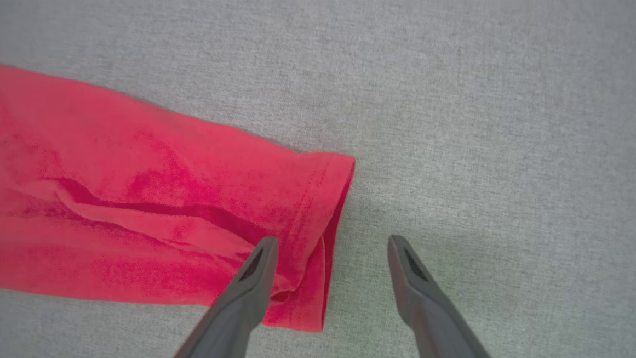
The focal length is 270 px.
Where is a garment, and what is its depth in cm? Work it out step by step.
Location: (140, 186)
Edge pixels: (128, 301), (166, 110)
Size in the image = sqrt((166 - 128)^2 + (301 - 110)^2) = 195 px
True size ≈ 11.5 cm
Depth = focal length * true size / size in the image = 270 * 11.5 / 195 = 15.9 cm
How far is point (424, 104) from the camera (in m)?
0.172
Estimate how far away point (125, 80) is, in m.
0.179
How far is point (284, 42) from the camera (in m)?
0.181
